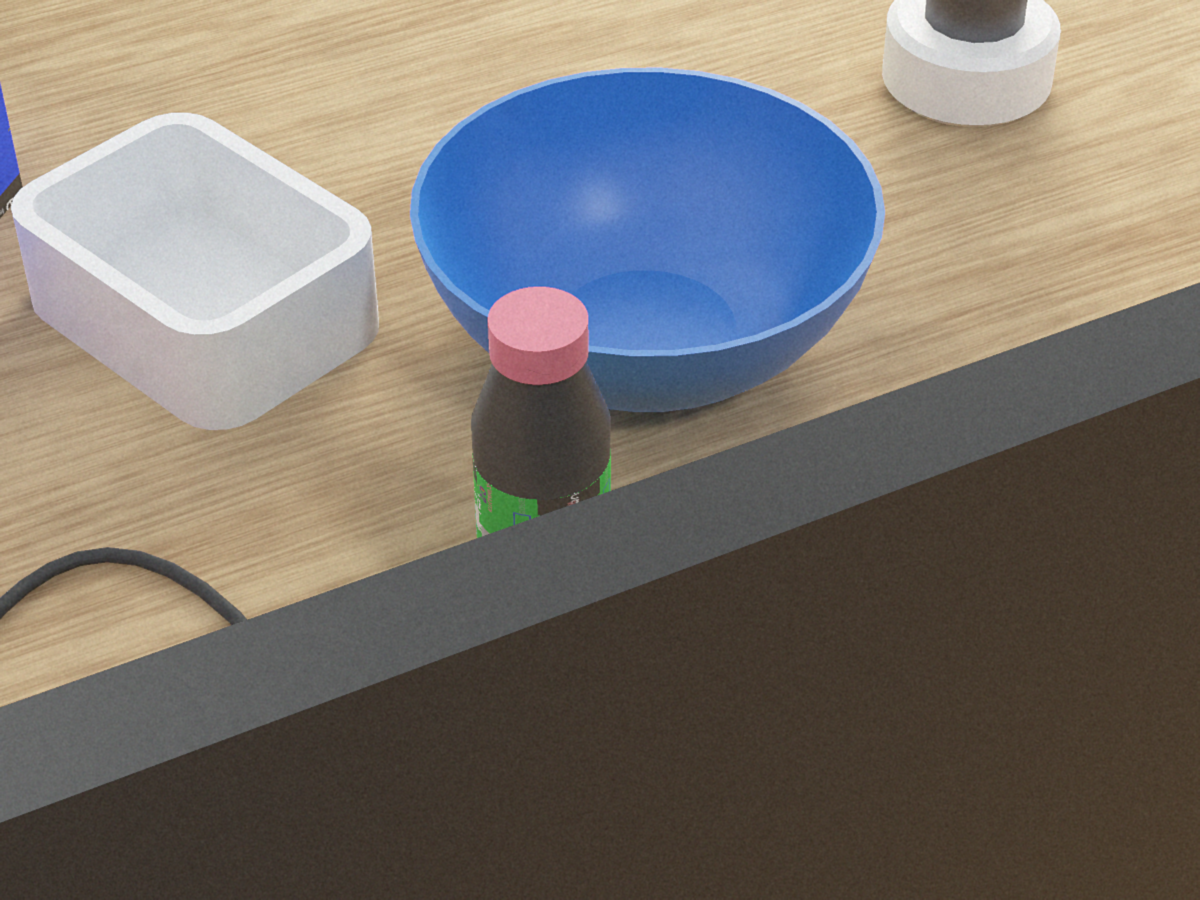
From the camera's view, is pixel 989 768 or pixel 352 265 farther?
pixel 352 265

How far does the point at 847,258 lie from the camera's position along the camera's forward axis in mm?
871

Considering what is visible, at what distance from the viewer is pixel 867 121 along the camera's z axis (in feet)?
3.29

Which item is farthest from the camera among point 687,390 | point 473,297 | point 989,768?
point 473,297

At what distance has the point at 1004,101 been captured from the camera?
986mm

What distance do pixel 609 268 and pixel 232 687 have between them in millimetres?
600

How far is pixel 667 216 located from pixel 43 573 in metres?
0.29

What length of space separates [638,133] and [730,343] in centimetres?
16.1

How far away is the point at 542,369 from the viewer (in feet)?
2.26

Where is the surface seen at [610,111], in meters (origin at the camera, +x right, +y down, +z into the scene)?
(0.004, -0.134, 0.922)

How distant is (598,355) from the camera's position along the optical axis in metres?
0.79

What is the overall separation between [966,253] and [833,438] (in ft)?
1.90

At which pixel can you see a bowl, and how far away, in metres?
(655, 225), 0.929 metres

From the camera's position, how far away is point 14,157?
3.123ft

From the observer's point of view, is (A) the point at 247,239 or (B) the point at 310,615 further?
(A) the point at 247,239

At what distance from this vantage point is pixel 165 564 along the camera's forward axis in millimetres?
802

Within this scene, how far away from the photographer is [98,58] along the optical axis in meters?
1.04

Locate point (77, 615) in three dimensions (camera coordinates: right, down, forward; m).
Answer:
(-0.178, 0.056, 0.792)
